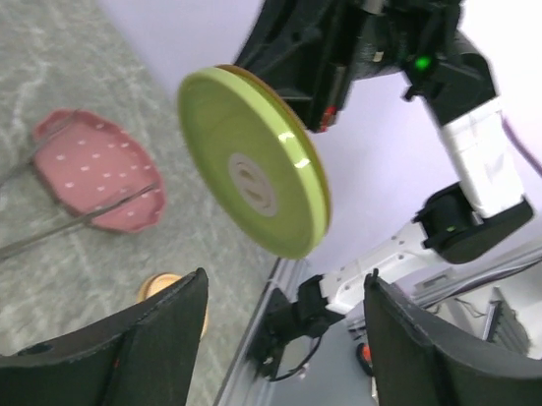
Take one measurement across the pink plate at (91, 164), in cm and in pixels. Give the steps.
Real size ≈ 17.2 cm
Opposite edges: (58, 131), (151, 225)
Apparent size = √((151 − 58)² + (225 − 131)²) = 132 px
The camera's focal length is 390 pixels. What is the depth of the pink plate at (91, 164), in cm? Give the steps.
Depth = focal length × real size / apparent size = 390 × 17.2 / 132 = 50.8 cm
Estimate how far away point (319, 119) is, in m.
0.275
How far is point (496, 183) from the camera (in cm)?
44.0
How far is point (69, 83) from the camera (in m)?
0.580
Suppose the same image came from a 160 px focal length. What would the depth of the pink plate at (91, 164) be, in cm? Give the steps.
Depth = focal length × real size / apparent size = 160 × 17.2 / 132 = 20.8 cm
